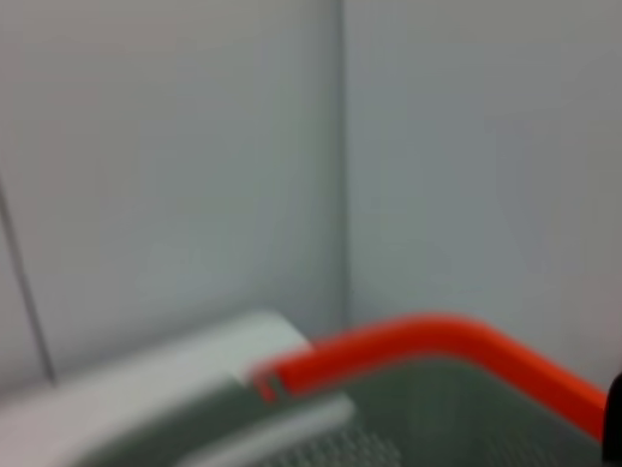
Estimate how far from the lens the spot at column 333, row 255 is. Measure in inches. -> 33.9
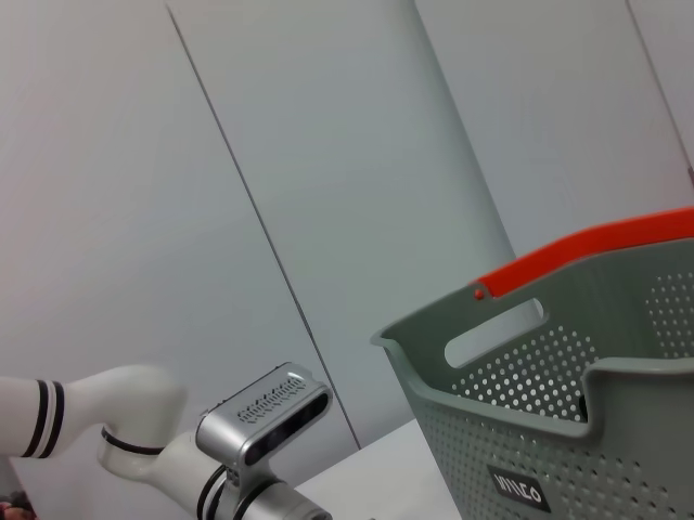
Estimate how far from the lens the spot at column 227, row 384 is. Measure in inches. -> 33.5
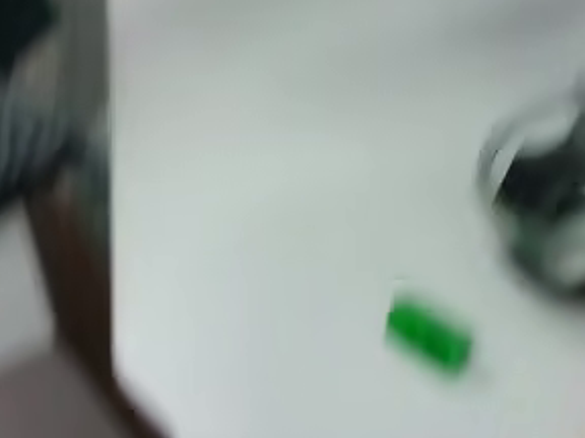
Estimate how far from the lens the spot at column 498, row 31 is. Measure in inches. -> 22.7
